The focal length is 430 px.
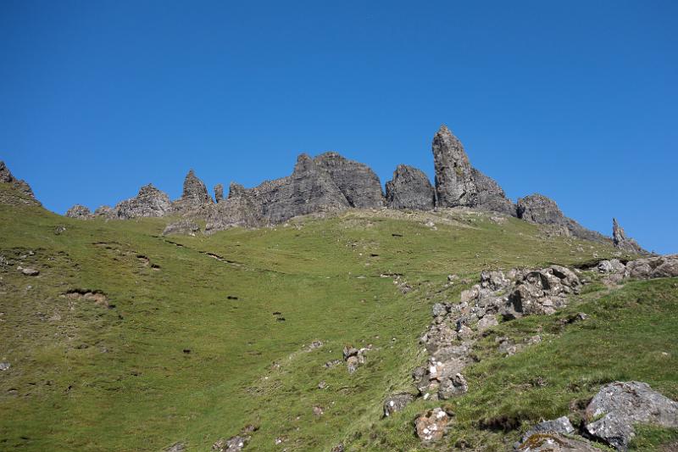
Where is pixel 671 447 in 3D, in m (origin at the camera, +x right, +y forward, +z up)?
(12.25, 15.95, -8.14)

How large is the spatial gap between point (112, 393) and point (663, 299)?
59437 millimetres

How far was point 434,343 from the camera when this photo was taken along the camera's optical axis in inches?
1448

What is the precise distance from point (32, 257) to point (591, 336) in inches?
3404

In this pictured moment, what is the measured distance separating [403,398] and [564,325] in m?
12.4

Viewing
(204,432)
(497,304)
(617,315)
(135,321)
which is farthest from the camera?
(135,321)

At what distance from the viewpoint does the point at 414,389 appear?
3025 cm

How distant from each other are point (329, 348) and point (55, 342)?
128ft

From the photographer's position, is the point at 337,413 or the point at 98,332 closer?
the point at 337,413

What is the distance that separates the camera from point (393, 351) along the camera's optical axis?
48.1 metres

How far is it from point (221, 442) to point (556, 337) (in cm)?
3272

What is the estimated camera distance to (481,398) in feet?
78.1

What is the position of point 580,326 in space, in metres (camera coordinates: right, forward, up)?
(16.43, 29.52, -6.81)

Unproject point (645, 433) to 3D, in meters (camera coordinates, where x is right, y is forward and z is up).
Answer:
(11.79, 16.67, -7.99)

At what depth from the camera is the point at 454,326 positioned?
1609 inches

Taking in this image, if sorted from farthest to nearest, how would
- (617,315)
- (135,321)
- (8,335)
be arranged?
(135,321) > (8,335) > (617,315)

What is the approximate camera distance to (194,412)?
52.8 metres

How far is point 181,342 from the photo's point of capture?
7000 cm

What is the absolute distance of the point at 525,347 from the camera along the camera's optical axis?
28422mm

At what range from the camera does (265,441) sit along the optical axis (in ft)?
130

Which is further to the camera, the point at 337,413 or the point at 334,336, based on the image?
the point at 334,336

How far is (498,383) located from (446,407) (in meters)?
3.39

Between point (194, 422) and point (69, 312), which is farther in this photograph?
point (69, 312)
